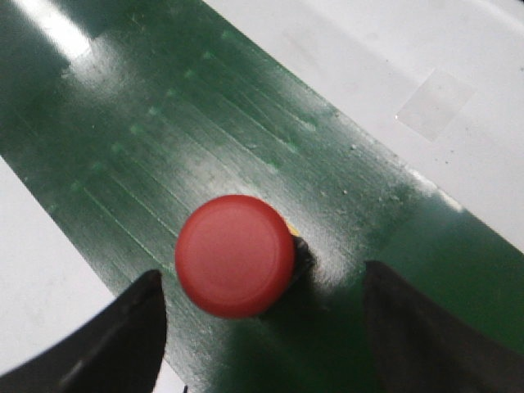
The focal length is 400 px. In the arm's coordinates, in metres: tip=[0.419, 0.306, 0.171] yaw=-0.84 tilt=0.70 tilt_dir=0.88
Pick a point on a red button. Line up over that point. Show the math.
Red button: at (235, 249)
Where the gripper would land: (274, 299)
Offset right in the image ≈ -0.012 m
Offset up in the image ≈ 0.016 m
Image right, in the arm's axes = (cos(yaw), sin(yaw)) = (cos(-0.84), sin(-0.84)) = (0.667, -0.745)
Image up, in the arm's axes = (-sin(yaw), cos(yaw)) = (0.745, 0.667)
Move = offset right * image right + offset up * image up = -0.012 * (0.667, -0.745) + 0.016 * (0.745, 0.667) = (0.004, 0.020) m
Goal = tip + move = (0.419, 0.306) + (0.004, 0.020) = (0.423, 0.326) m
Distance to move = sqrt(0.004^2 + 0.020^2) = 0.02040 m
Lined up before moving (within 0.02 m)? 0.02040 >= 0.02, so no
